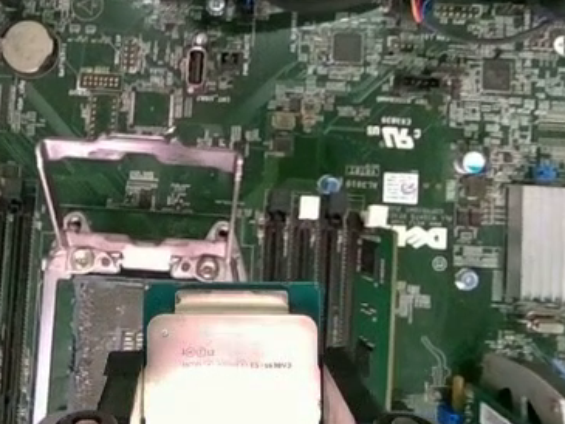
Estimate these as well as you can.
Determine the physical width of the round silver battery at [30, 44]. A rough figure will do.
Roughly 2 cm.
What's the depth to the round silver battery at [30, 44]? A rough figure will do.
Roughly 23 cm.
How far from the round silver battery at [30, 44] is the cpu cover at [141, 198]? A rough figure will do.
Roughly 7 cm.
